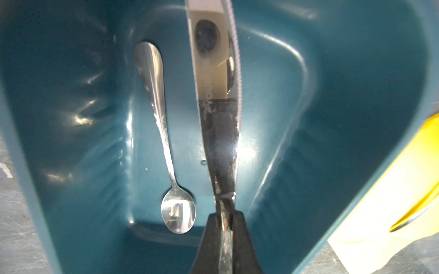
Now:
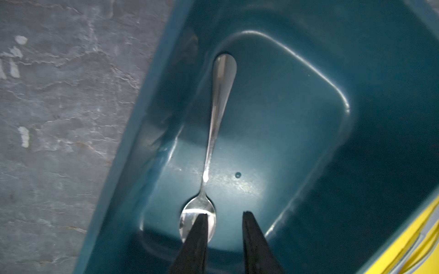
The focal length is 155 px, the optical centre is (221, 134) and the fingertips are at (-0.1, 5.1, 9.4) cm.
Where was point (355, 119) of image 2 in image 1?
[316, 75]
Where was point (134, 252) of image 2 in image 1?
[129, 242]
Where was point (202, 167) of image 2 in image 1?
[165, 162]
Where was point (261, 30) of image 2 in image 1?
[176, 2]
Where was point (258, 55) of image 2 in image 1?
[182, 31]
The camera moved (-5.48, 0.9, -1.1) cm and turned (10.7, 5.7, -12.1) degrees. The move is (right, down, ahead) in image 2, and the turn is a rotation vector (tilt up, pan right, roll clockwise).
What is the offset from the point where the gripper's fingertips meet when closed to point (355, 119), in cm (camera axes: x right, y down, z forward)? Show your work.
Match in image 1: (316, 75)
Lens distortion: small
With the camera's turn undone = (316, 75) rotated by (-10.7, -5.7, 12.1) degrees = (299, 126)
Disparity in x = 299 - 355 = -56 px
Pixels from centre = 299 - 221 = 78 px
Depth = (focal length * move right - pixels from centre * move ahead) / disparity = (155 * (-5.48) - 78 * (-1.1)) / (-56) = (-849.4 - (-85.8)) / (-56) = -763.6 / (-56) = 13.6 cm
Right of the camera = (x - centre x) * depth / focal length = (355 - 221) * 13.6 / 155 = 11.8 cm
Down from the camera = (y - centre y) * depth / focal length = (119 - 134) * 13.6 / 155 = -1.3 cm
From the fingertips = (right, down, depth) - fingertips = (11.8, -1.3, 13.6) - (-0.1, 5.1, 9.4) = (11.9, -6.4, 4.2) cm
Between the fingers? no
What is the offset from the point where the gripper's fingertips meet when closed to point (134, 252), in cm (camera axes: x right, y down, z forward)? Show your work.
Match in image 1: (129, 242)
Lens distortion: small
With the camera's turn undone = (129, 242) rotated by (-10.7, -5.7, 12.1) degrees = (59, 273)
Disparity in x = 59 - 134 = -75 px
Pixels from centre = 59 - 221 = -162 px
Depth = (focal length * move right - pixels from centre * move ahead) / disparity = (155 * (-5.48) - (-162) * (-1.1)) / (-75) = (-849.4 - 178.2) / (-75) = -1027.6 / (-75) = 13.7 cm
Right of the camera ~ -7.8 cm
Down from the camera ~ 9.8 cm
From the fingertips = (right, down, depth) - fingertips = (-7.8, 9.8, 13.7) - (-0.1, 5.1, 9.4) = (-7.7, 4.7, 4.3) cm
Between the fingers? no
